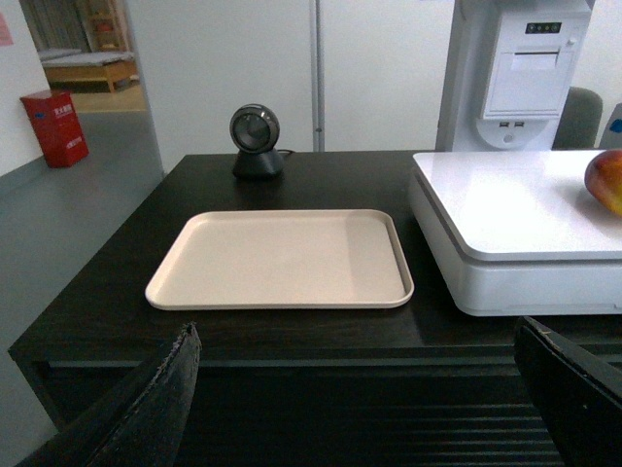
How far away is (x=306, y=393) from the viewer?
0.402 metres

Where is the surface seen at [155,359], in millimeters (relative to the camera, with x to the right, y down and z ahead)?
(-35, 25, 82)

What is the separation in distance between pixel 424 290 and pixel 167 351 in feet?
1.298

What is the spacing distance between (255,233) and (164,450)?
494 millimetres

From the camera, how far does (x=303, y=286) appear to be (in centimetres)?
46.0

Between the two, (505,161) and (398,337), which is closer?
(398,337)

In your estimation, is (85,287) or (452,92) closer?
(85,287)

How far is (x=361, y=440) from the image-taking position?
43.3cm

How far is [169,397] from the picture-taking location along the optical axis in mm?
83

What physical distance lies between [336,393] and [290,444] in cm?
9.3

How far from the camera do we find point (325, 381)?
1.297ft

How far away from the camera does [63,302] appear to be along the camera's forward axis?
449 millimetres

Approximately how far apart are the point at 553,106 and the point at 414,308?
41.5 centimetres

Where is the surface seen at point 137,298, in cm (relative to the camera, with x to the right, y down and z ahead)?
(-21.3, 6.6, 45.4)

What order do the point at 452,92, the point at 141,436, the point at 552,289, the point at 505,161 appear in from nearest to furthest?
1. the point at 141,436
2. the point at 552,289
3. the point at 505,161
4. the point at 452,92

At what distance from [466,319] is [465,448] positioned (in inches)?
6.24

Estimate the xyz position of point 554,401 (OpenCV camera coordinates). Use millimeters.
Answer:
(51, 35, 86)

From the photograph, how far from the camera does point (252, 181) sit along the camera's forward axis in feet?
2.432

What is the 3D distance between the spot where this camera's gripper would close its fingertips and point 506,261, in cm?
31.4

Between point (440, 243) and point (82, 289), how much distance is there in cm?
43.0

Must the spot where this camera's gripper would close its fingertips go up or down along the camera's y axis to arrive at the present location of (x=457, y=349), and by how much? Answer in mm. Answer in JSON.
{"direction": "down", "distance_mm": 82}

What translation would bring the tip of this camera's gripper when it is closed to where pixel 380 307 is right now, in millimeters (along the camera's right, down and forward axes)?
(55, 48, 320)

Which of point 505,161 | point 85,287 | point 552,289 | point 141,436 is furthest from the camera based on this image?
point 505,161

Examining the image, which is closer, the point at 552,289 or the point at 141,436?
the point at 141,436

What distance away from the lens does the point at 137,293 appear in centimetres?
46.1

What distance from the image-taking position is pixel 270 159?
29.60 inches

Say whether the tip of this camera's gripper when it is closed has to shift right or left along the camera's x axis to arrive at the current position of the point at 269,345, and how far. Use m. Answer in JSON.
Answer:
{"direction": "left", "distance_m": 0.059}
